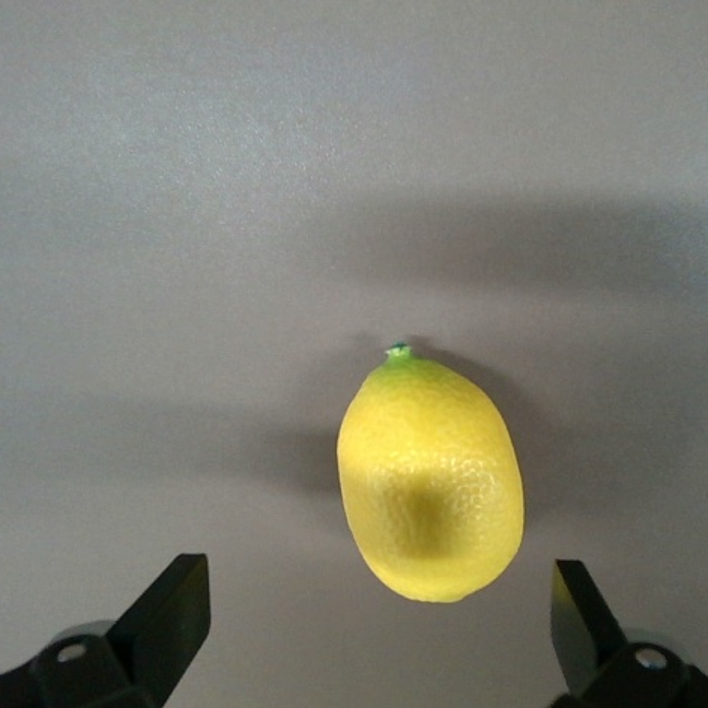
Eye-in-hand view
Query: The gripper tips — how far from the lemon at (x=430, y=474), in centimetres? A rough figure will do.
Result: 4
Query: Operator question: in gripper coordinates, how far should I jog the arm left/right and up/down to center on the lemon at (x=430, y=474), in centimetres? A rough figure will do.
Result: right by 1, up by 3
